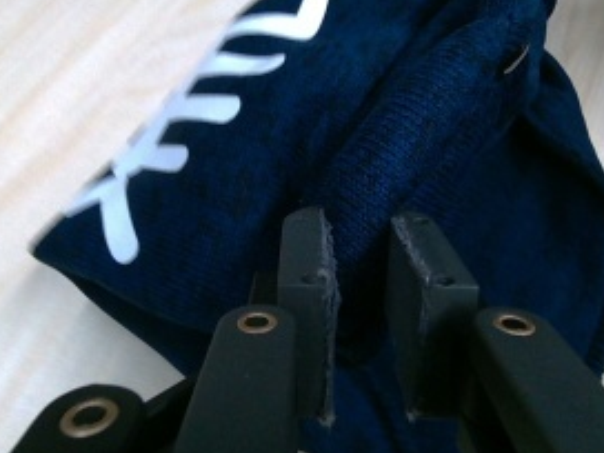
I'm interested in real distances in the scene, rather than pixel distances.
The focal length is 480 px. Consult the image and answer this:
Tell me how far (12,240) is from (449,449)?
0.175 m

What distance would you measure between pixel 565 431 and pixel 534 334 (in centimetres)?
2.0

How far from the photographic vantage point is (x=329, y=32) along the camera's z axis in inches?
6.39

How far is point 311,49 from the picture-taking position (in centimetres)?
15.6

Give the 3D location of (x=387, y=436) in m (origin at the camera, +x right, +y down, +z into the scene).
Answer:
(0.026, 0.064, 0.146)

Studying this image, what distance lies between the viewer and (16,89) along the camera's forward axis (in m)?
0.216

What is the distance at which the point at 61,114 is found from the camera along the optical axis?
8.41 inches

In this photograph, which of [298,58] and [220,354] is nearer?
[220,354]

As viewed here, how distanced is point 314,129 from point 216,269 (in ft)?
0.153

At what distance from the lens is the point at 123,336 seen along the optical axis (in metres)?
0.181

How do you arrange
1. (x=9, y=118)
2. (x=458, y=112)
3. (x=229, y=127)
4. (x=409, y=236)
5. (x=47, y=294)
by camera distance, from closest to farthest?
(x=409, y=236)
(x=458, y=112)
(x=229, y=127)
(x=47, y=294)
(x=9, y=118)

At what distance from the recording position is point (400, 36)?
15.9 centimetres

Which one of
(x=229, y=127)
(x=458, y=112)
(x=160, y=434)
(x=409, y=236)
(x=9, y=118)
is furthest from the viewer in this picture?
(x=9, y=118)

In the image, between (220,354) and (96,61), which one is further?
(96,61)

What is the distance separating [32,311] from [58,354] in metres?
0.020

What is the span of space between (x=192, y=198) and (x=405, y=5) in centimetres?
10.5

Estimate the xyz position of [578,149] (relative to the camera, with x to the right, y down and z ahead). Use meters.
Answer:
(0.119, -0.033, 0.202)

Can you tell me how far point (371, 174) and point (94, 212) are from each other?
0.295 ft

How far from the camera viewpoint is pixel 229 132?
13.8cm

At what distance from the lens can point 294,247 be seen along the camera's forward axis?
3.48 inches

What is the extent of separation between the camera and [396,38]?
159 millimetres

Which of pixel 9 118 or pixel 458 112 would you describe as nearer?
pixel 458 112

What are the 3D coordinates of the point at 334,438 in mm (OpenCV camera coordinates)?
(10, 66, 151)
